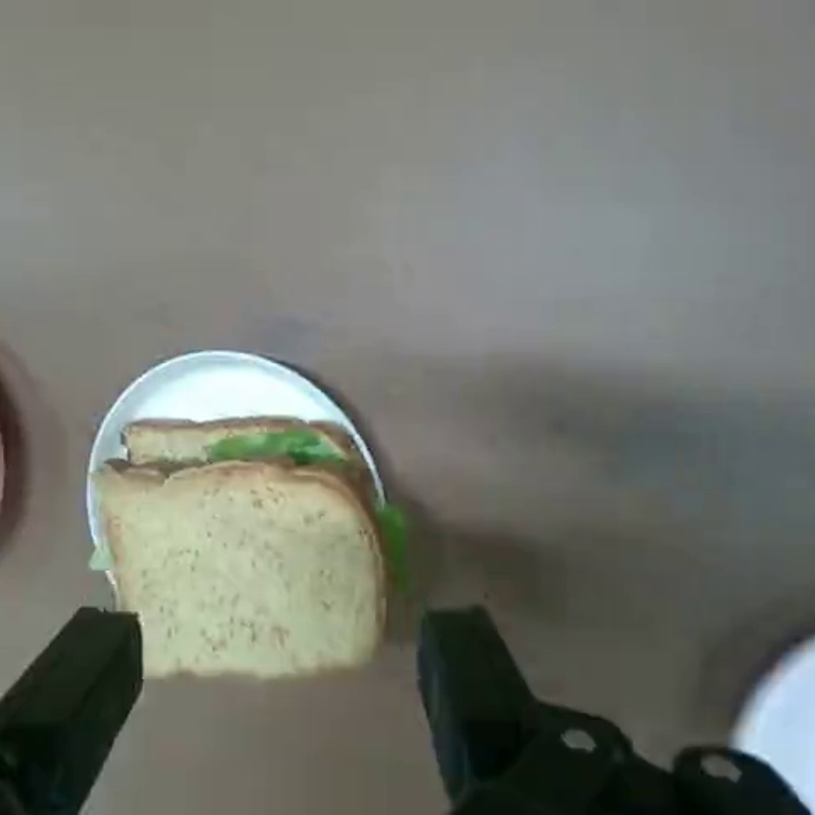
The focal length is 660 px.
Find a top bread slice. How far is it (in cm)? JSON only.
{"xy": [250, 573], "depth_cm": 31.3}
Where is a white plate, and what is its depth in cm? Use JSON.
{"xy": [202, 386], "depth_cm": 36.9}
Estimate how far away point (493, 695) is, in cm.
10.3
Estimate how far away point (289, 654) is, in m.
0.315
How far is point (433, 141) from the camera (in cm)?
31.8
